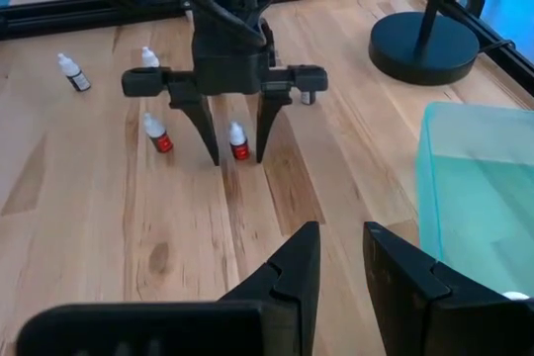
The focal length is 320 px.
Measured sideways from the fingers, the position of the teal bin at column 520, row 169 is 8.4 in to the right.
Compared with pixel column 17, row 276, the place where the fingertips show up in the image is higher.
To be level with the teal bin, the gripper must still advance 9.1 in.
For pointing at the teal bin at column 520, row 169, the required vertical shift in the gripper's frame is down.
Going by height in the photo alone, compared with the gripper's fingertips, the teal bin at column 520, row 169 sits higher.
